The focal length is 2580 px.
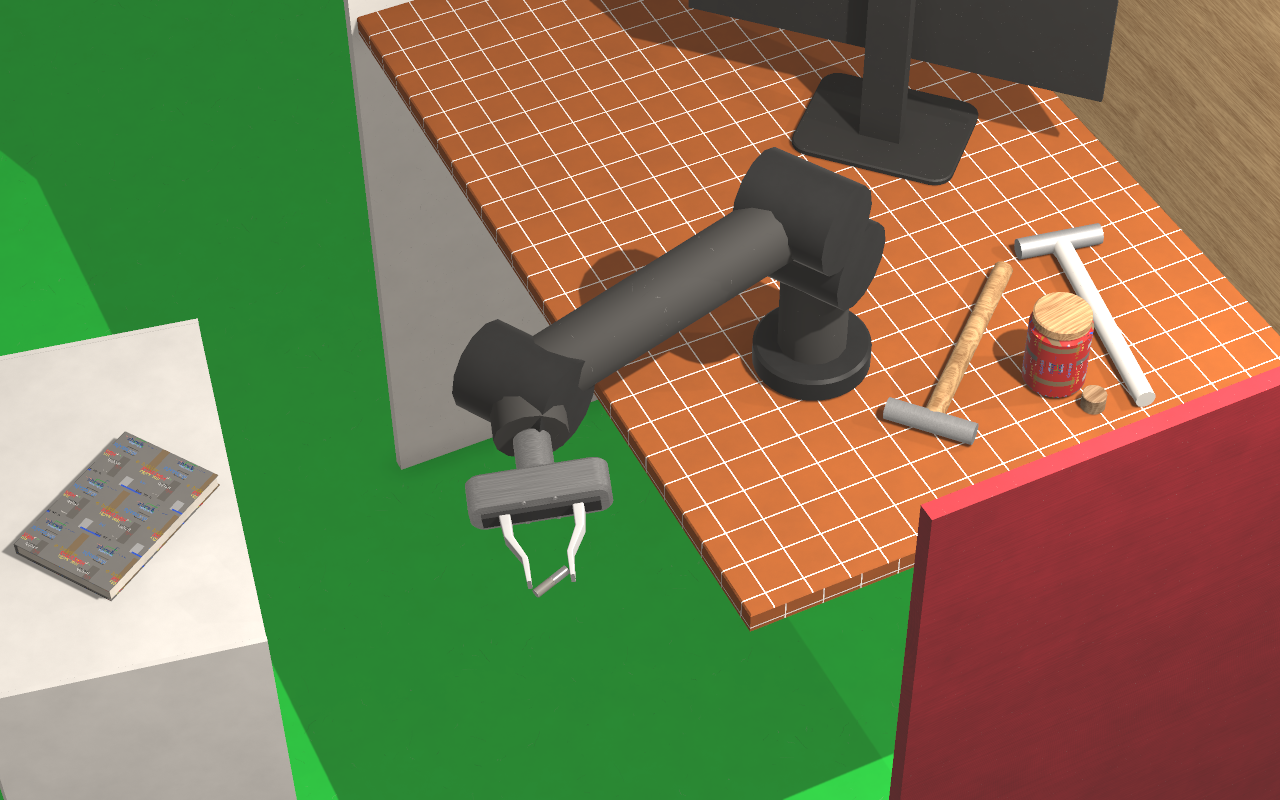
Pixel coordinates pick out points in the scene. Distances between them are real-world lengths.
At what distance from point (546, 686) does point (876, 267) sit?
120.5cm

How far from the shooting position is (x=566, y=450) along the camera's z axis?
4.323 m

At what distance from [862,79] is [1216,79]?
0.590 m

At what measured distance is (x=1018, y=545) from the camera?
2371 millimetres

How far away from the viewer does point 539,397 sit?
2818 millimetres

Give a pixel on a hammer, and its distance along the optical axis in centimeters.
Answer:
(1091, 295), 318.1 centimeters

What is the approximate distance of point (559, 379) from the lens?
9.247 ft

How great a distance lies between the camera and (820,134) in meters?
3.416

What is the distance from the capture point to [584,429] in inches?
171.46

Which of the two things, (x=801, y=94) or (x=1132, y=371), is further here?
(x=801, y=94)

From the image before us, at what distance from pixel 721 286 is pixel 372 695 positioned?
1343 millimetres

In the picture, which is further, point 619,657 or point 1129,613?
point 619,657

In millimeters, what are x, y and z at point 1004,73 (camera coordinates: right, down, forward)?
(465, -416, 3290)

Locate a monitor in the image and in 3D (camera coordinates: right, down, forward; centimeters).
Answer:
(938,34), at (38.0, -46.5, 328.5)

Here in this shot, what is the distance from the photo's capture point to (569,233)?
3303 mm

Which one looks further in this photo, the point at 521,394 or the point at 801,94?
the point at 801,94

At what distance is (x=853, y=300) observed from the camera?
3009 mm

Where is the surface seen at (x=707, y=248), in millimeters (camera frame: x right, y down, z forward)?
(75, -169, 2873)

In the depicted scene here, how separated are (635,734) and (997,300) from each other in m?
1.067
